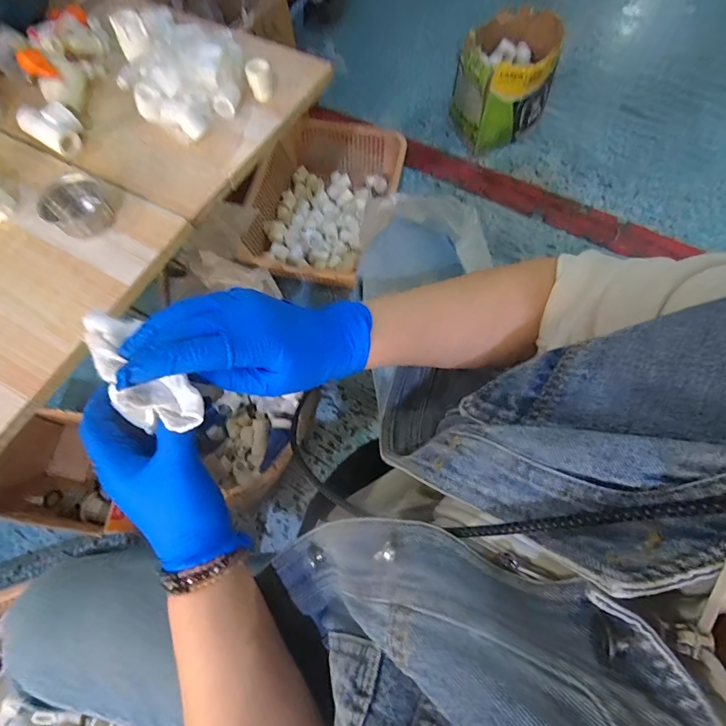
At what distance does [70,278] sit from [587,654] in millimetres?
579

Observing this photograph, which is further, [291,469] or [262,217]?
[262,217]

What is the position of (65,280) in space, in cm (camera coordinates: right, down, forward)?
(-34.6, -9.6, 49.2)

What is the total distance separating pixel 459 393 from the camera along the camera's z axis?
1.266 ft

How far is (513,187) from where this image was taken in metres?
1.14

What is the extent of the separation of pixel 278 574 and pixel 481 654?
19.3 centimetres

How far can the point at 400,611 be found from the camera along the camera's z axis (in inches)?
7.05

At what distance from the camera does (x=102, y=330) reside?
0.887 ft

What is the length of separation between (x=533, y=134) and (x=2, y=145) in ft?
3.92

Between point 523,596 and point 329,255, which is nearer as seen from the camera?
point 523,596

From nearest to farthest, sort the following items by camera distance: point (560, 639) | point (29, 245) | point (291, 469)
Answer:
point (560, 639) → point (29, 245) → point (291, 469)

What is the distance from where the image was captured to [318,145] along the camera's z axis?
1.16m

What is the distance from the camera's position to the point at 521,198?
3.681 feet

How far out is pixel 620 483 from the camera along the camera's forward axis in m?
0.17

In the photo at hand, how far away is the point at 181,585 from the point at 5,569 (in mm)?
860

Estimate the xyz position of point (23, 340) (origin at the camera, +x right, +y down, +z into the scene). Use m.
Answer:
(-0.371, -0.025, 0.463)

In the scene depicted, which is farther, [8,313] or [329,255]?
[329,255]

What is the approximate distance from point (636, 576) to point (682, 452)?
56mm

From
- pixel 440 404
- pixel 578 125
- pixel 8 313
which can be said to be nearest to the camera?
pixel 440 404

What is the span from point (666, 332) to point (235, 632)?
28.7 cm

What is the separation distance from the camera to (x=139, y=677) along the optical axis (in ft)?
1.17

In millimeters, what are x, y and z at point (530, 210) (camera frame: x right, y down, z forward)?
(436, -394, 1097)

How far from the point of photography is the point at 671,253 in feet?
3.39
